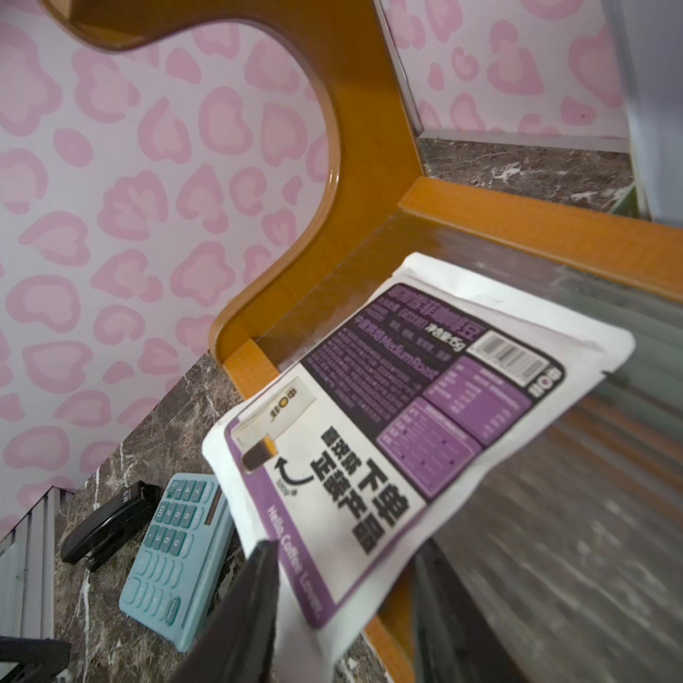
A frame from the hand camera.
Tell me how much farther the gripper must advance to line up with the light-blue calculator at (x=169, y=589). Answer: Approx. 0.138 metres.
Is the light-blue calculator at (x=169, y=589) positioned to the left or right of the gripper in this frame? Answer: I'd say left.
